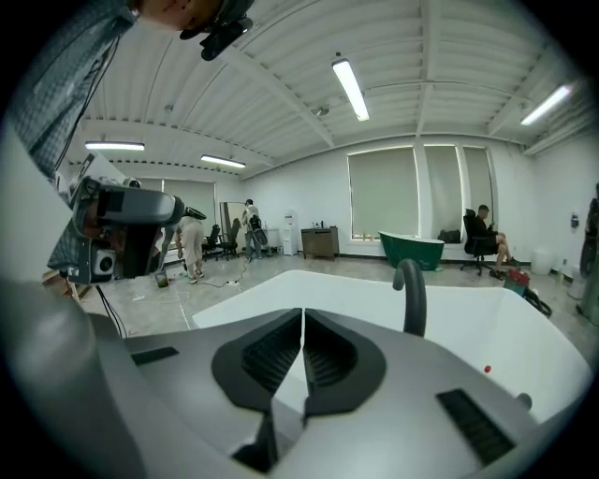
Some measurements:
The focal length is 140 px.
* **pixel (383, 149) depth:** 112.5 in
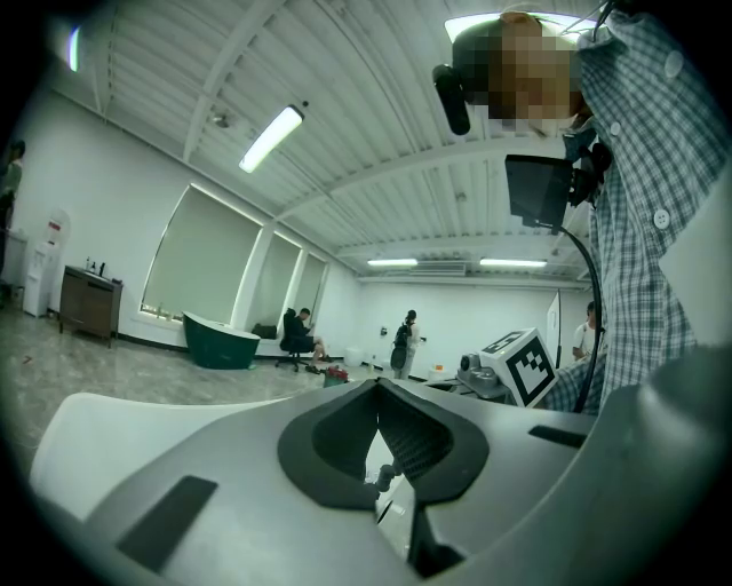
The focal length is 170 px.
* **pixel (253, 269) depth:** 121.9 in
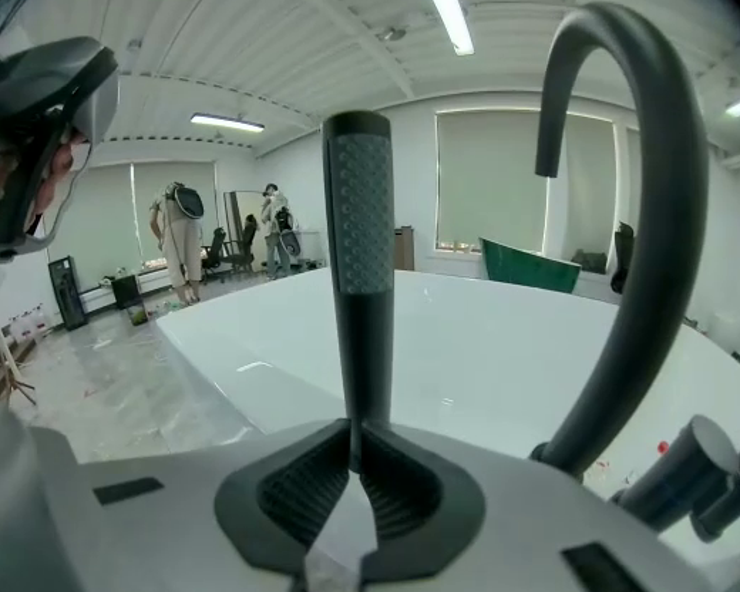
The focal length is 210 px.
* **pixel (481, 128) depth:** 105.3 in
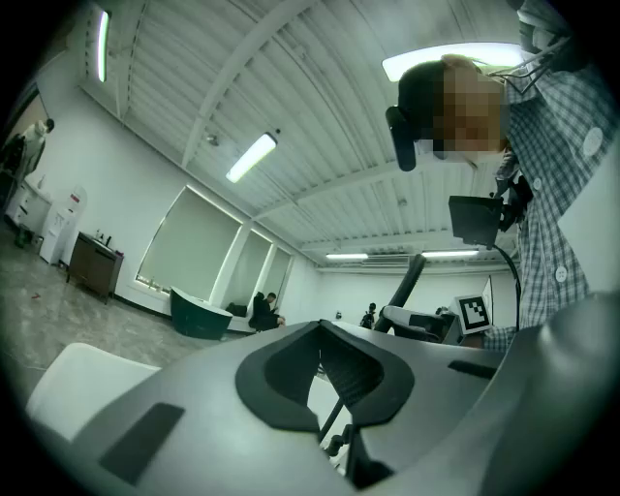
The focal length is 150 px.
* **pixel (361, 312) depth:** 164.9 in
